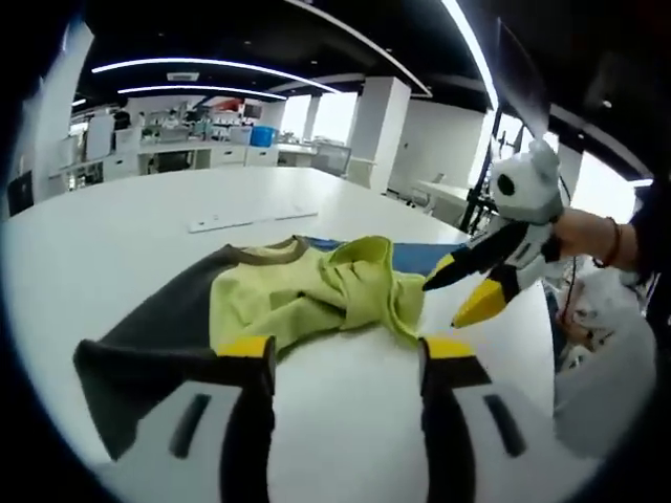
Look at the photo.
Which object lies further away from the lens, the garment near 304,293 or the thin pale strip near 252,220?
thin pale strip
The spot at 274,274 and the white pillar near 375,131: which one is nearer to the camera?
spot at 274,274
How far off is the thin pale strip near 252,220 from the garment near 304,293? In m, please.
0.27
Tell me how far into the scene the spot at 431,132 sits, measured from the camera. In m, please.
4.35
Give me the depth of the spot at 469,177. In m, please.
4.07
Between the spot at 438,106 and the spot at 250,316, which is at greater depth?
spot at 438,106
